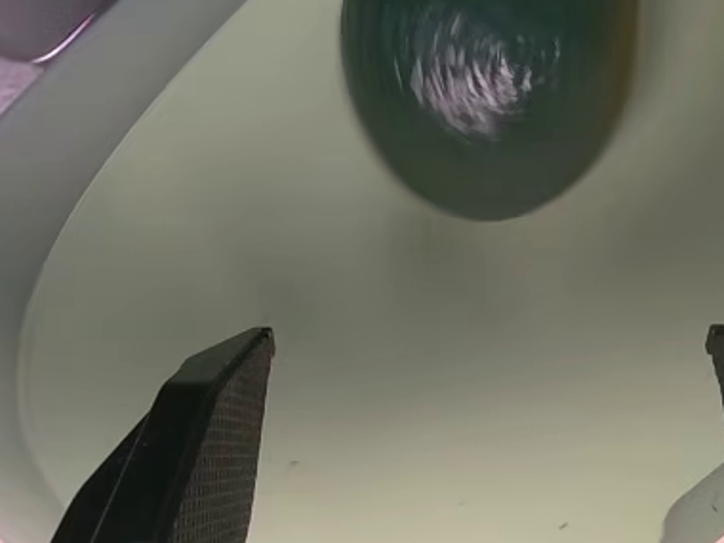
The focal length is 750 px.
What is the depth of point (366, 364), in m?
0.200
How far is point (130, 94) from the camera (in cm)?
17.4
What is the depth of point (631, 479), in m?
0.222
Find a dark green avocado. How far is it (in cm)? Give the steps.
Location: (488, 4)
Endpoints: (341, 36), (633, 36)
Apparent size = 633 − 341 = 292 px
True size ≈ 7.3 cm
Distance = focal length × true size ÷ apparent size = 750 × 7.3 ÷ 292 = 18.8 cm
